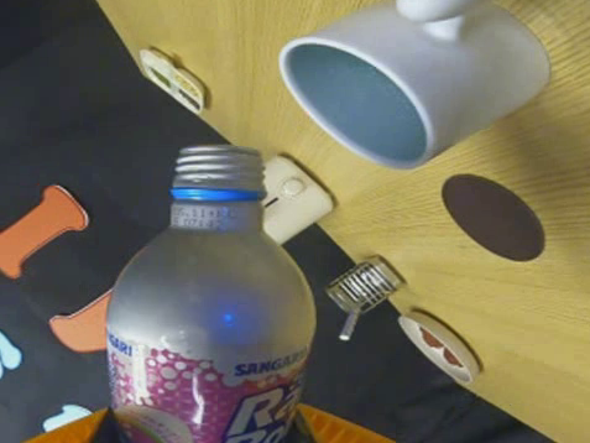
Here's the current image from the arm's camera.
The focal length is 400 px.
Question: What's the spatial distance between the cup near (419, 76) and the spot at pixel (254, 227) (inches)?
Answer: 2.5 inches

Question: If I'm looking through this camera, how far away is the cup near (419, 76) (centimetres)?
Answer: 8.8 centimetres

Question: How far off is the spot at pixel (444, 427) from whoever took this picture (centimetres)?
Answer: 101.9 centimetres

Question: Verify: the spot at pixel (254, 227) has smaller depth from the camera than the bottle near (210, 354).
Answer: no

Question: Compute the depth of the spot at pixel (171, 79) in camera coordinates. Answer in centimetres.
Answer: 56.8 centimetres

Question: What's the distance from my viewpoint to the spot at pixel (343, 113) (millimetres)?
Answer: 132 millimetres

